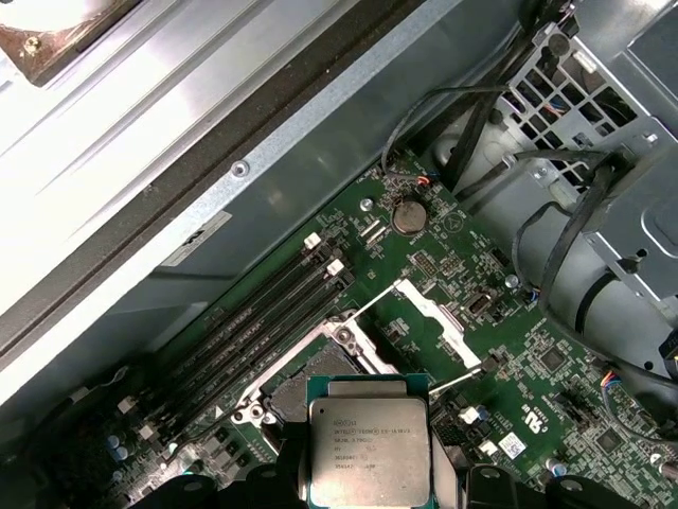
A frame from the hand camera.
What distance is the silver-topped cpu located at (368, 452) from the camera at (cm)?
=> 14.2cm.
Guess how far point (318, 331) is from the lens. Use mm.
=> 258mm.
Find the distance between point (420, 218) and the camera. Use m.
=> 0.256m.
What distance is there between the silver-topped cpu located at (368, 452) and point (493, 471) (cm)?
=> 4.8cm.
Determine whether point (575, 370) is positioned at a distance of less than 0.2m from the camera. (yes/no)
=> No.
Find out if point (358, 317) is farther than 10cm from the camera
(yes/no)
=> Yes.
